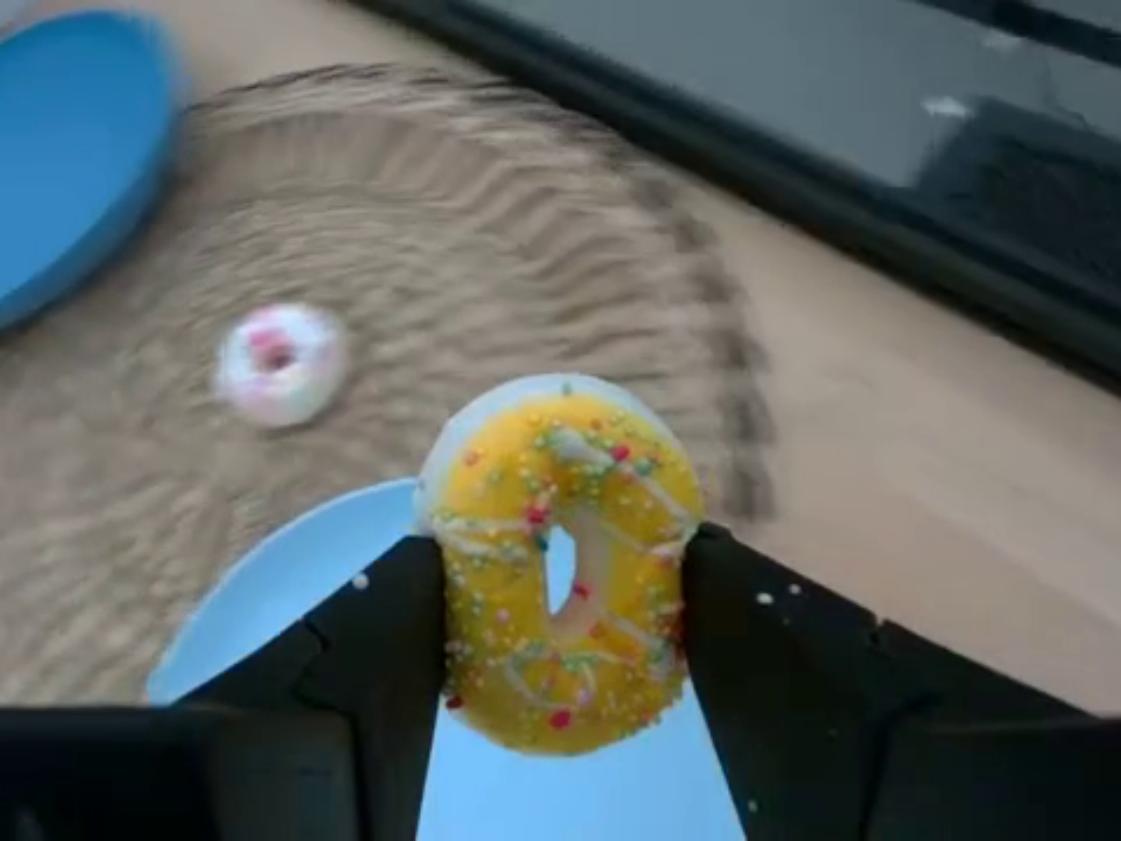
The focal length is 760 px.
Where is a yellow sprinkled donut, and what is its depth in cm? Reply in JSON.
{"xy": [556, 454], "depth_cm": 9.7}
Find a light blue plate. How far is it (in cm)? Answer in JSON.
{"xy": [643, 790], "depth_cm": 19.9}
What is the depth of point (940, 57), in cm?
29.6
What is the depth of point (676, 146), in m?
0.292
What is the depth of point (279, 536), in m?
0.242
